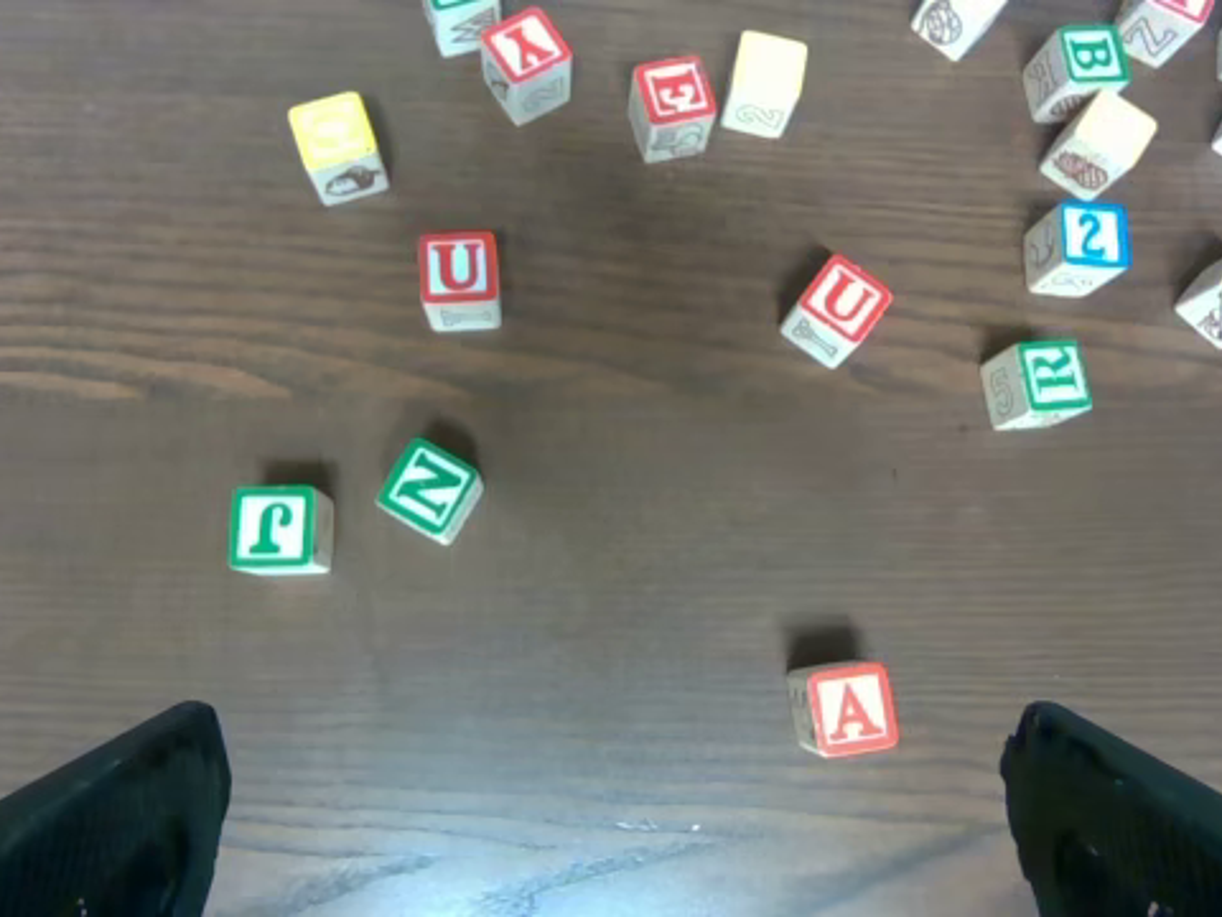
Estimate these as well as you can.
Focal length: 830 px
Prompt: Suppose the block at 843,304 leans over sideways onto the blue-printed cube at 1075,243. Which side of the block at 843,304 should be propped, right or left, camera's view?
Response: right

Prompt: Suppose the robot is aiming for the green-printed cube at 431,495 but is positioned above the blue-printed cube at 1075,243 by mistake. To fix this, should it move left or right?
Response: left

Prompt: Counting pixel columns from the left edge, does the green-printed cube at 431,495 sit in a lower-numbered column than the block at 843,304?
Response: yes

